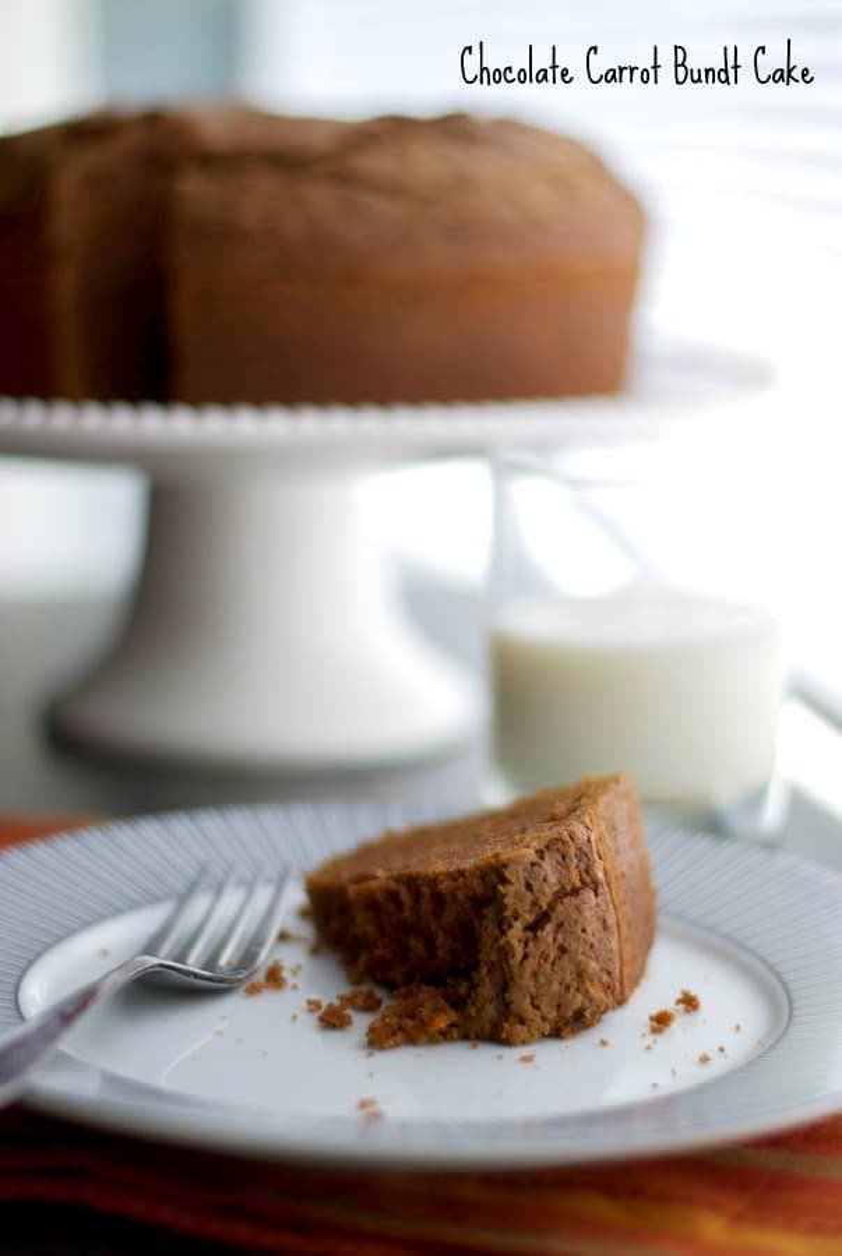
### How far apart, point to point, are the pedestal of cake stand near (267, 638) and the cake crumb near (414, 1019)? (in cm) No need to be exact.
Roughly 29 centimeters

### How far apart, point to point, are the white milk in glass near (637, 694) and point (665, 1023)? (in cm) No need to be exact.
Roughly 17 centimeters

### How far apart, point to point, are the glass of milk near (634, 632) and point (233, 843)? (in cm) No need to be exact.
Roughly 14 centimeters

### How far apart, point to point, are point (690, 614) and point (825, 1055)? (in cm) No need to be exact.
Roughly 20 centimeters

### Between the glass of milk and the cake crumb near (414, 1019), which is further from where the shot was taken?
The glass of milk

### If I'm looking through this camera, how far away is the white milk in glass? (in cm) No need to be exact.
Roughly 69 centimeters

